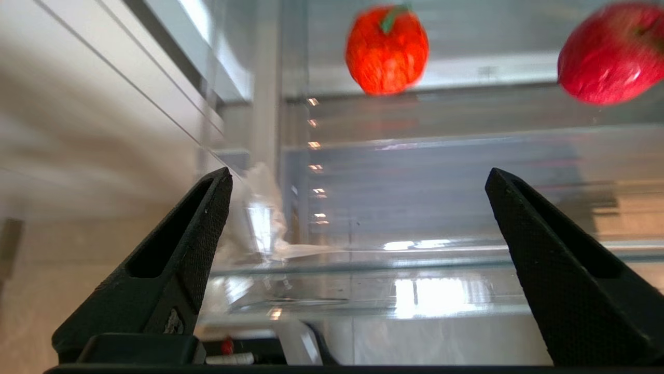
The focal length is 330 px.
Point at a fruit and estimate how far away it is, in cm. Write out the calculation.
Location: (388, 42)
Edge pixels: (345, 53), (428, 46)
Size in the image = sqrt((428 - 345)**2 + (53 - 46)**2) = 83 px
Real size ~ 7.9 cm
Distance = focal length * real size / size in the image = 330 * 7.9 / 83 = 31.4 cm
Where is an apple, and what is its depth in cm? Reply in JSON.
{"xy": [612, 53], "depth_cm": 26.3}
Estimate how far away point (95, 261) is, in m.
1.16
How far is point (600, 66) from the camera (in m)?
0.27
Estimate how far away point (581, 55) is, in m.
0.28
